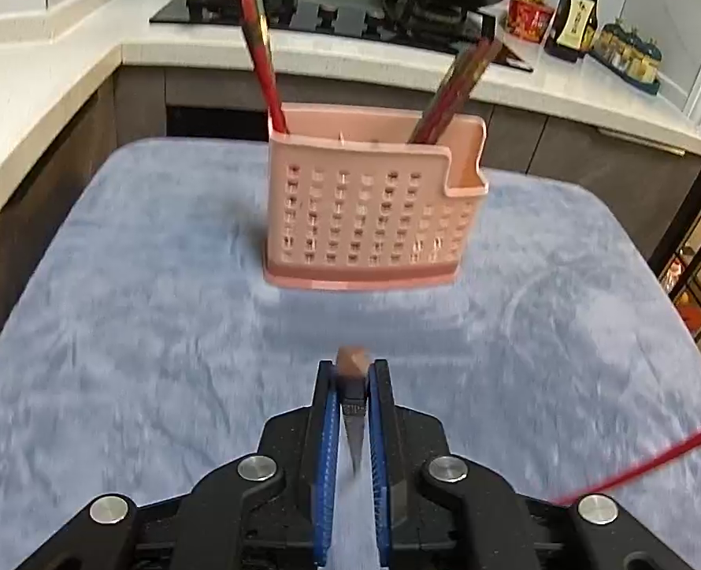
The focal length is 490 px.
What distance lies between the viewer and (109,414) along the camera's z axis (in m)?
0.309

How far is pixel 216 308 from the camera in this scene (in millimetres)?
397

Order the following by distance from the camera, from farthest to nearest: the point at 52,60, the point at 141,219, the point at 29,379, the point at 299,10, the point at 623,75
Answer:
the point at 623,75 > the point at 299,10 > the point at 52,60 > the point at 141,219 > the point at 29,379

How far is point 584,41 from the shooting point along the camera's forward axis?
1.077m

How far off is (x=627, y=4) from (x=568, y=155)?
2.590ft

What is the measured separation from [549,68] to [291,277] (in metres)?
0.869

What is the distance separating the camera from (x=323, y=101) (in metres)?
0.785

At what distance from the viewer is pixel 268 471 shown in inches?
3.01

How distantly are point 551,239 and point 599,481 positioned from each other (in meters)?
0.309

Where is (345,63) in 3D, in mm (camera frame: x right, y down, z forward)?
(-9, -360, 734)

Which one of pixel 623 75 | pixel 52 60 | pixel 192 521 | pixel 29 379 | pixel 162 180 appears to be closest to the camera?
pixel 192 521

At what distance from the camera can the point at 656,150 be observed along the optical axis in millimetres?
910

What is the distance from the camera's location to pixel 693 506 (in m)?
0.303

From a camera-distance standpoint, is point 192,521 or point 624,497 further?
point 624,497

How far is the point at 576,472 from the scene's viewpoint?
32.5 cm

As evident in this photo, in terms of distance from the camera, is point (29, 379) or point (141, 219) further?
point (141, 219)

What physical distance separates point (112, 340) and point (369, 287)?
0.229 metres

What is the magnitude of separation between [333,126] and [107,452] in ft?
1.010

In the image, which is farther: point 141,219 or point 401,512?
point 141,219

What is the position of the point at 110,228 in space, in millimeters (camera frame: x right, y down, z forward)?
(-242, -54, 445)

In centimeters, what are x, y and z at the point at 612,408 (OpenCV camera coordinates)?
(22.9, 11.2, 37.3)

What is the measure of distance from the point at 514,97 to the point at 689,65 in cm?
65.4

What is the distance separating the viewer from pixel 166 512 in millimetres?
70
